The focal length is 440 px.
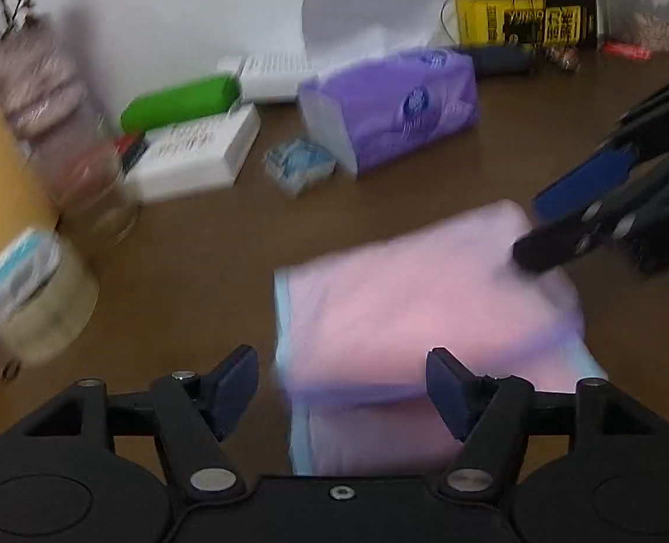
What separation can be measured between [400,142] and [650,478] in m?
0.352

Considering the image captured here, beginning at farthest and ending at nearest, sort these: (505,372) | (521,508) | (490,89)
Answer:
1. (490,89)
2. (505,372)
3. (521,508)

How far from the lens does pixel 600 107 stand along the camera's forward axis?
39.8 centimetres

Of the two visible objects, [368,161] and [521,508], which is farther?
[368,161]

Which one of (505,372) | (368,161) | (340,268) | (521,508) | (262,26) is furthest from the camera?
(262,26)

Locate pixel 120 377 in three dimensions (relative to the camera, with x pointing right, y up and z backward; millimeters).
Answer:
(-146, -74, -268)

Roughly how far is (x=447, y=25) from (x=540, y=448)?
546mm

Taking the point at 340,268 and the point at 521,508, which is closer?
the point at 521,508

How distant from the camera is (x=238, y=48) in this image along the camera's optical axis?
1.863 ft

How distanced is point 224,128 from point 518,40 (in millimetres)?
404

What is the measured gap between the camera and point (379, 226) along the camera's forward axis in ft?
1.063

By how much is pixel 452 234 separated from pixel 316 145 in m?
0.186

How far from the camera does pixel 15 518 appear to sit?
1.61 inches

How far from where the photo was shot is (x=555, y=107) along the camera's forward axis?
1.343 feet

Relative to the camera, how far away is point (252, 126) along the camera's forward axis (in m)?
0.473

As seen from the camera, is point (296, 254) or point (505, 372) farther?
point (296, 254)

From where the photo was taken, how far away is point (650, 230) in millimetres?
102

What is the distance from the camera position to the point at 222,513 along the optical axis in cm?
5.4

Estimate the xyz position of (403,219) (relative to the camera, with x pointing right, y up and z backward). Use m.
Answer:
(0.052, 0.039, -0.325)

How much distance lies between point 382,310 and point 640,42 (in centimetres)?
61.3

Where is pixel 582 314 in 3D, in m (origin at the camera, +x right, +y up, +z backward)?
(0.147, -0.027, -0.230)

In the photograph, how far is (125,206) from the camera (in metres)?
0.409

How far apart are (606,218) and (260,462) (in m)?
0.193
